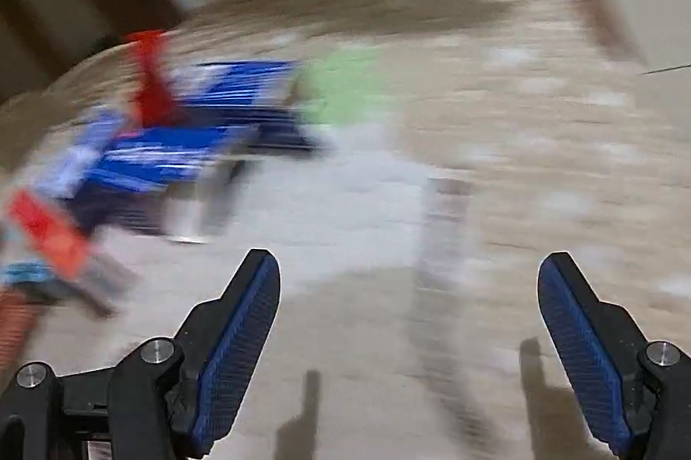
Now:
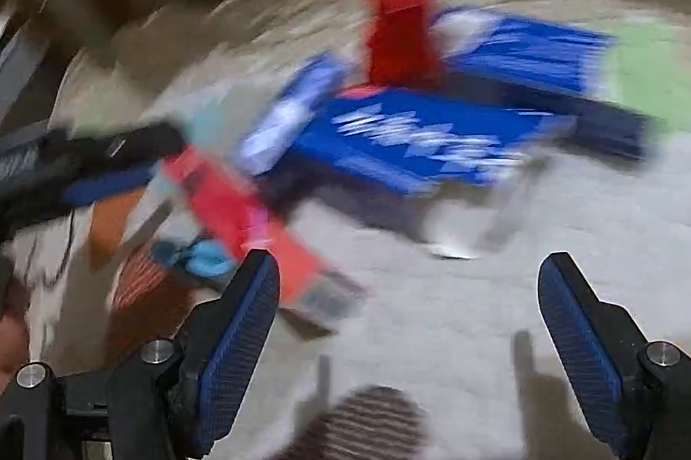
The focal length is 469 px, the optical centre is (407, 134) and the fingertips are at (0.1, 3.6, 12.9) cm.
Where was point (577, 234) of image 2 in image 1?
[269, 212]
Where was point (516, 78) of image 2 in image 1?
[219, 104]
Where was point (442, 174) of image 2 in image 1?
[163, 177]
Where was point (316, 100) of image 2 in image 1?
[103, 144]
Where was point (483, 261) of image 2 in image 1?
[212, 243]
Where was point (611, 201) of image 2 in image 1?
[296, 184]
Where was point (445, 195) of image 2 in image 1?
[169, 194]
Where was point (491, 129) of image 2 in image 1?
[201, 143]
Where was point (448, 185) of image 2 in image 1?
[170, 186]
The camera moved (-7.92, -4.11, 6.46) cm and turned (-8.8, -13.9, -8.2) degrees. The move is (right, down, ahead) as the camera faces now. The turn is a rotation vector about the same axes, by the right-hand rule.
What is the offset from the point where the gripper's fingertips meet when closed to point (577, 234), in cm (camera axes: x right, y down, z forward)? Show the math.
Same point in image 1: (269, 212)
Lens distortion: too large to triangulate
Depth by eye: about 16.8 cm
Right of the camera: about 6.5 cm
Down from the camera: about 3.8 cm
From the fingertips = (right, down, depth) - fingertips = (6.5, 3.8, 16.8) - (0.1, 3.6, 12.9) = (6.4, 0.2, 3.9) cm
Between the fingers? no
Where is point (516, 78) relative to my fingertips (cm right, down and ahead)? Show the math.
Same point in image 1: (219, 104)
Lens distortion: too large to triangulate
Depth by eye: about 18.5 cm
Right of the camera = (x - centre x) * depth / focal length = (516 - 407) * 18.5 / 469 = 4.3 cm
Down from the camera = (y - centre y) * depth / focal length = (78 - 134) * 18.5 / 469 = -2.2 cm
From the fingertips = (right, down, depth) - fingertips = (4.3, -2.2, 18.5) - (0.1, 3.6, 12.9) = (4.2, -5.8, 5.6) cm
Between the fingers? no
